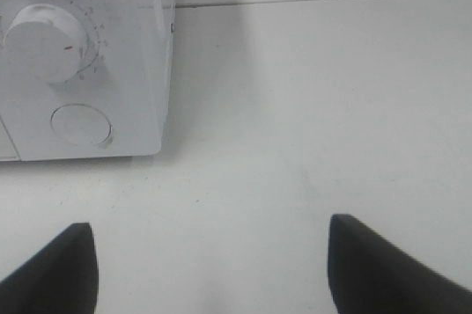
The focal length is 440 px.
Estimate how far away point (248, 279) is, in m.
0.241
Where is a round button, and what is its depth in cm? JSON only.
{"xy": [82, 124], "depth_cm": 26.8}
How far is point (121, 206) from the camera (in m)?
0.278
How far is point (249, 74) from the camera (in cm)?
39.4
